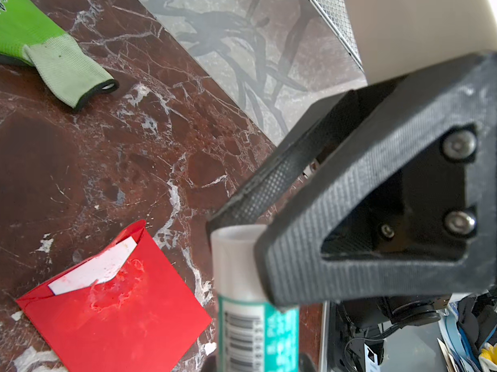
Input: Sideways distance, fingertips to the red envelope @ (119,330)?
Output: 10.9 centimetres to the left
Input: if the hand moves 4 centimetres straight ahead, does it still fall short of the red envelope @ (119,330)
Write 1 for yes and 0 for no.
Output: 1
